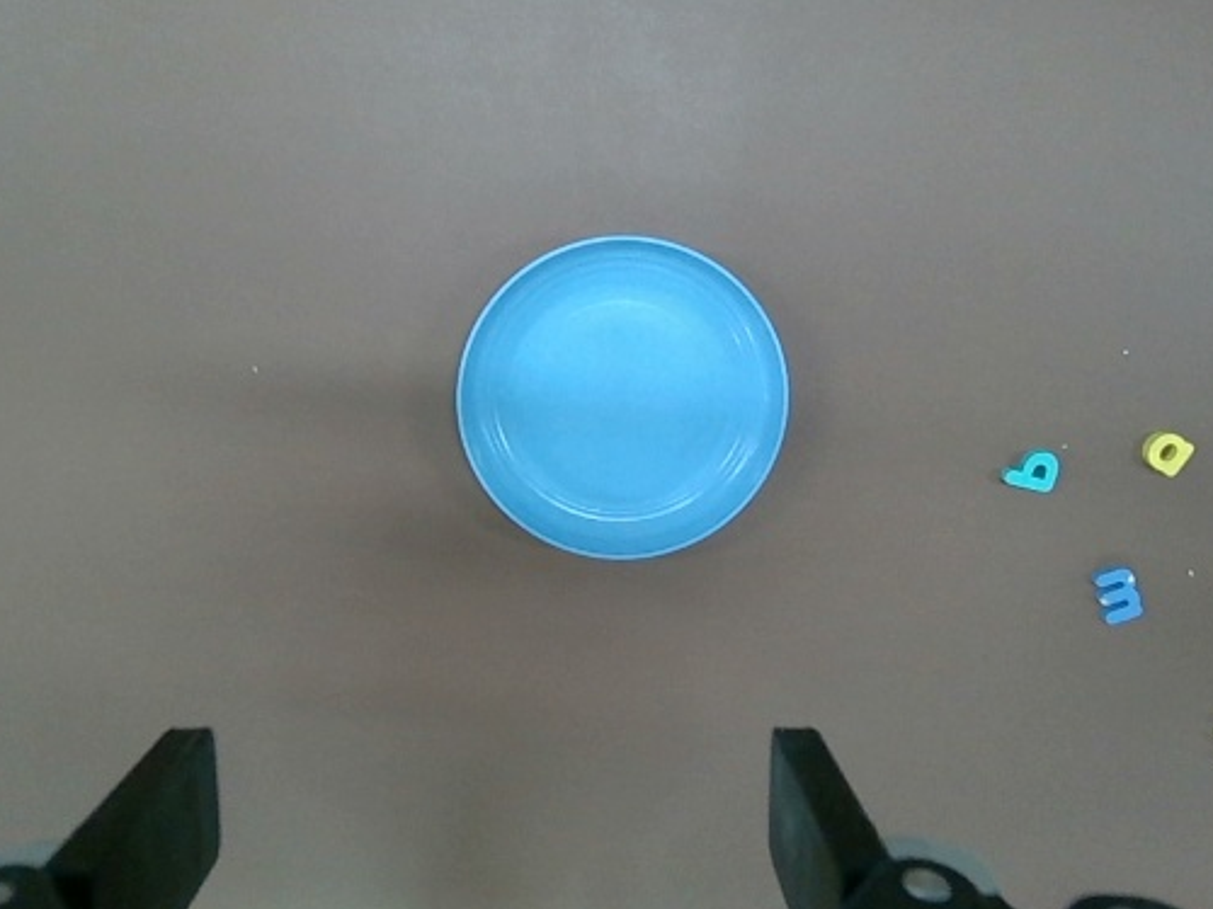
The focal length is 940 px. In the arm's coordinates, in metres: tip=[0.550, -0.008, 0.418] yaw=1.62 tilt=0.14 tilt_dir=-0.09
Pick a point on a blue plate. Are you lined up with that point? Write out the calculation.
Blue plate: pixel (622, 381)
Where the gripper would land: (551, 341)
Gap right in the picture ≈ 0.043 m
Gap up in the picture ≈ -0.026 m
Picture right, in the arm's axes = (cos(yaw), sin(yaw)) = (cos(1.62), sin(1.62)) = (-0.049, 0.999)
Picture up, in the arm's axes = (-sin(yaw), cos(yaw)) = (-0.999, -0.049)
Move = gap right * picture right + gap up * picture up = 0.043 * (-0.049, 0.999) + (-0.026) * (-0.999, -0.049) = (0.024, 0.044) m
Goal = tip + move = (0.550, -0.008) + (0.024, 0.044) = (0.574, 0.036) m
Length of the move = sqrt(0.024^2 + 0.044^2) = 0.050 m
Lined up (within 0.02 m)? 0.050 >= 0.02, so no
